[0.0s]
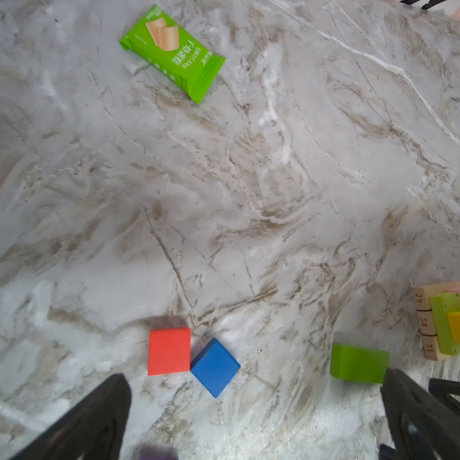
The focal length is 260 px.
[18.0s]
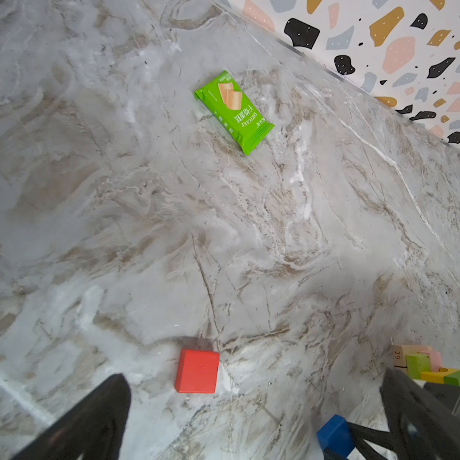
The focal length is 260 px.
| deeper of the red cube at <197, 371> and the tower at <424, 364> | The tower. |
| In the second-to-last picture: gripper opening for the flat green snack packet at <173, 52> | 5 centimeters. |
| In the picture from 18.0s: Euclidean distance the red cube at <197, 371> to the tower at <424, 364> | 30 centimeters. |
